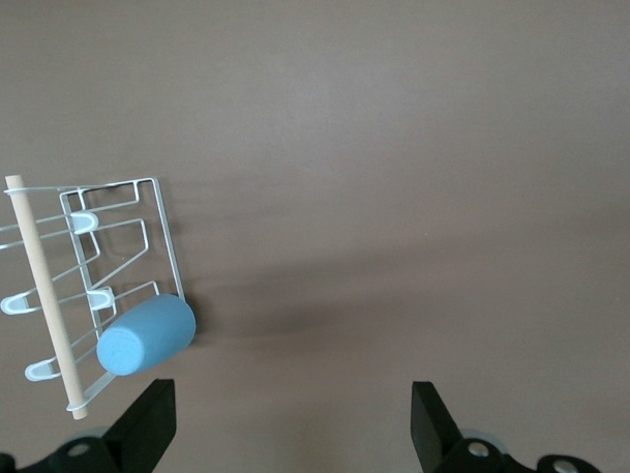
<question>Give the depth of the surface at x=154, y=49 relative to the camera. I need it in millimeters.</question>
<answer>513 mm.</answer>
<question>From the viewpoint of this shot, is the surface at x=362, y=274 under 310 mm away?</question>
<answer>no</answer>
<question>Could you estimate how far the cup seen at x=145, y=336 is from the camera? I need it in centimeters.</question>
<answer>42.5 cm from the camera.</answer>
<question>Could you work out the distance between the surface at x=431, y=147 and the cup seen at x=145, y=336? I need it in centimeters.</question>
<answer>Just about 41.3 cm.</answer>
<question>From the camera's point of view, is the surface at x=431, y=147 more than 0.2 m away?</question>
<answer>yes</answer>
